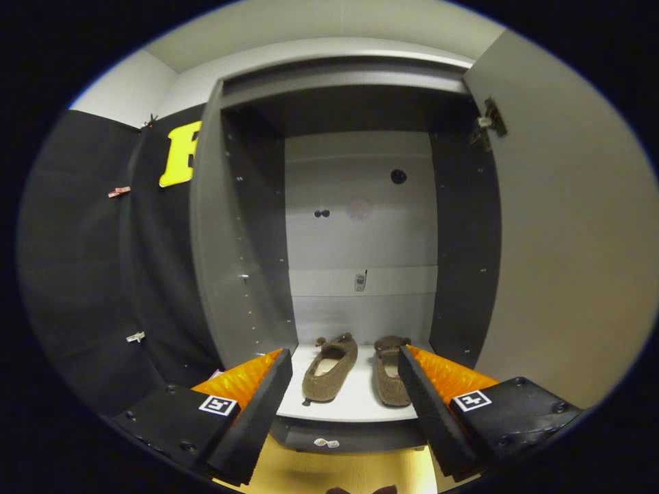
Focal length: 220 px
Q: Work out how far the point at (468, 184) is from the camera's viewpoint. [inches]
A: roughly 11.7in
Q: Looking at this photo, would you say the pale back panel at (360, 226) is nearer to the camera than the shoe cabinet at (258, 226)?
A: no
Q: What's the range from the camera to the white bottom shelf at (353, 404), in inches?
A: roughly 11.8in
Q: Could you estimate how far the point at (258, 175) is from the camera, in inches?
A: roughly 15.0in
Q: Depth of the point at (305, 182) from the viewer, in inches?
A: roughly 19.7in
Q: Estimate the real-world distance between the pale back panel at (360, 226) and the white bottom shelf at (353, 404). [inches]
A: roughly 16.4in
